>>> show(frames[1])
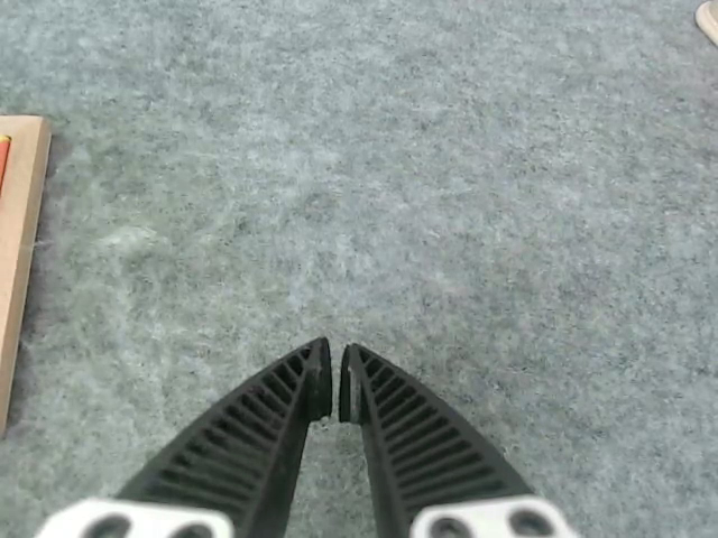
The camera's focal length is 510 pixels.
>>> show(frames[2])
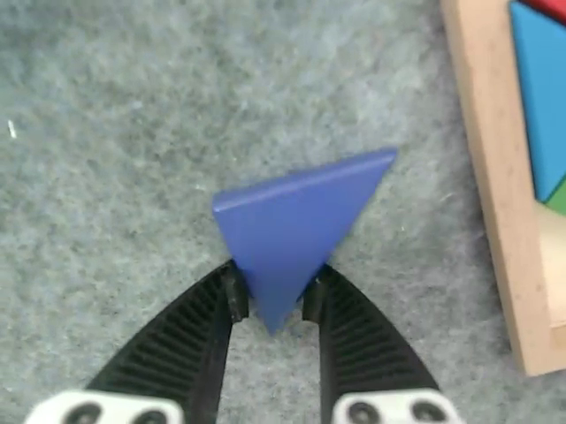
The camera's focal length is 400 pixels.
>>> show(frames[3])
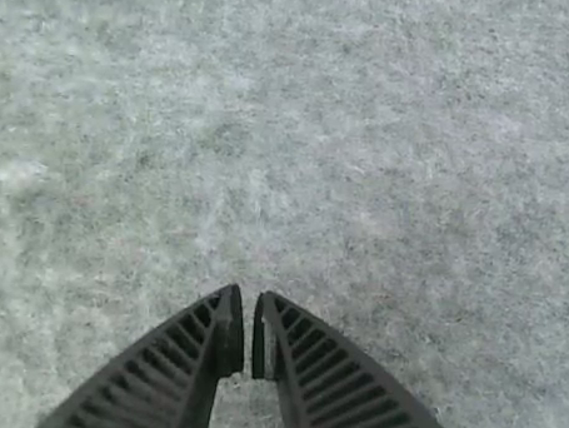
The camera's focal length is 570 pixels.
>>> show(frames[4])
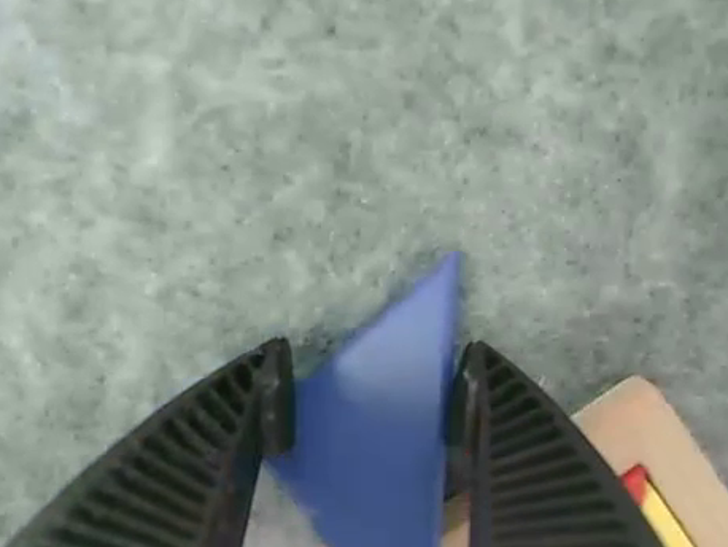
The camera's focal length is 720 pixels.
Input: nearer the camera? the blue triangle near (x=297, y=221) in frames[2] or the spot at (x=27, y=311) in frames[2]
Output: The blue triangle near (x=297, y=221) in frames[2]
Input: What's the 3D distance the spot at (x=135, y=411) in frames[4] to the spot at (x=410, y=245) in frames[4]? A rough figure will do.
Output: 65 millimeters
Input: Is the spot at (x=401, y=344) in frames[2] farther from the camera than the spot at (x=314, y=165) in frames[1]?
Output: No
